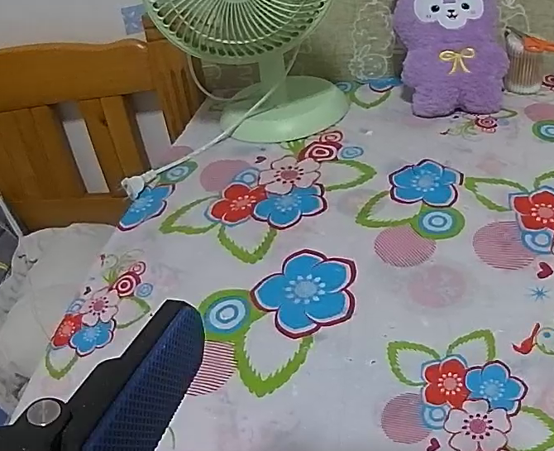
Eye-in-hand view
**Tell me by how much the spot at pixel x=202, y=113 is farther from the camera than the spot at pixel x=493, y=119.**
145 mm

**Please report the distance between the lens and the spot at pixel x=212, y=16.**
493 mm

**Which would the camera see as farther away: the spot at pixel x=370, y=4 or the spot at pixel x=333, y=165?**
The spot at pixel x=370, y=4

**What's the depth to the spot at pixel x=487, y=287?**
370 mm

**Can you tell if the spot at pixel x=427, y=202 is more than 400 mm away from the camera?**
Yes

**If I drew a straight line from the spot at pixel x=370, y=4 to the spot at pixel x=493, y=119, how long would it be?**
251 mm

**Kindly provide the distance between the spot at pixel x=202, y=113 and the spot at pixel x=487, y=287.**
491 mm

